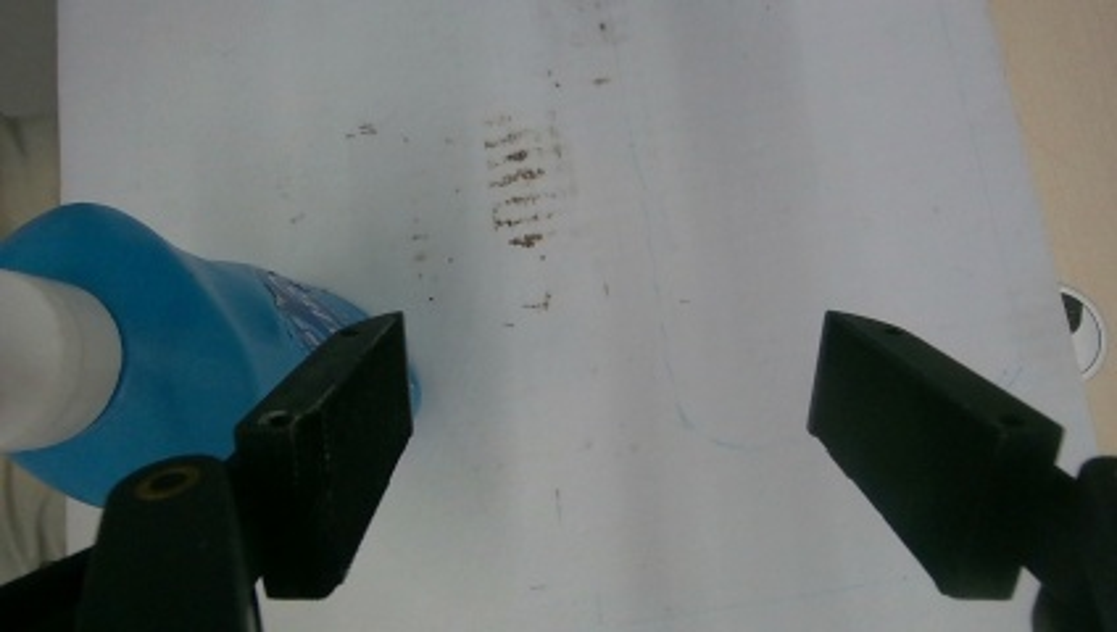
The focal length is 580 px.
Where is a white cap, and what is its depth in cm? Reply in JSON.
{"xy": [59, 335], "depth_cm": 10.1}
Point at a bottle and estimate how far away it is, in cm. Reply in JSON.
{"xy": [154, 335], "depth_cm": 12.2}
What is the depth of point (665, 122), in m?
0.301
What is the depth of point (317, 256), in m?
0.292
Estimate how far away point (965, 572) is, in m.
0.070
